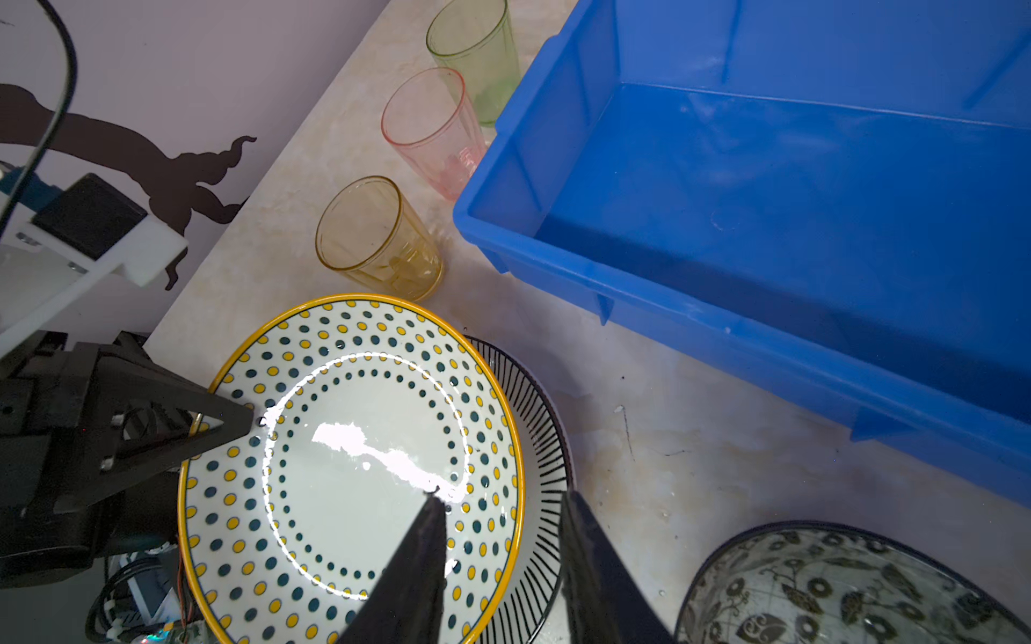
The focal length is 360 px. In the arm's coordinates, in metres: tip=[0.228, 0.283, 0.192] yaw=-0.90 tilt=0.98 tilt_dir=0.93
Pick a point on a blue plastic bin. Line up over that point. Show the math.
Blue plastic bin: at (753, 175)
Where the gripper would land: (590, 501)
Error right in the image ≈ 0.150 m
Error up in the image ≈ 0.209 m
Image right, in the arm's axes = (cos(yaw), sin(yaw)) = (cos(-0.90), sin(-0.90)) = (0.622, -0.783)
Image up, in the arm's axes = (-sin(yaw), cos(yaw)) = (0.783, 0.622)
Move = error right * image right + error up * image up = 0.150 * (0.622, -0.783) + 0.209 * (0.783, 0.622) = (0.257, 0.013) m
New position = tip + move = (0.228, 0.283) + (0.257, 0.013) = (0.485, 0.296) m
Length of the move = sqrt(0.257^2 + 0.013^2) = 0.257 m
Lined up to begin with (within 0.02 m)? 0.257 >= 0.02, so no
